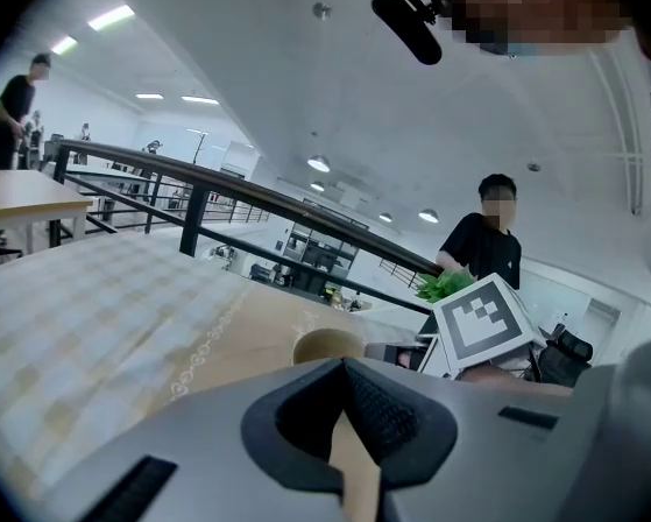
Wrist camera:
Prompt: I'm checking: pixel 309,220 further than 200cm from the camera? Answer yes or no.
Response: No.

Prompt: Along the viewing direction, how far away is pixel 380,387?
Response: The camera is 6.5cm from pixel 380,387.

Prompt: Can you tell how far pixel 188,334 is from the camera?
Response: 21.7cm or so.

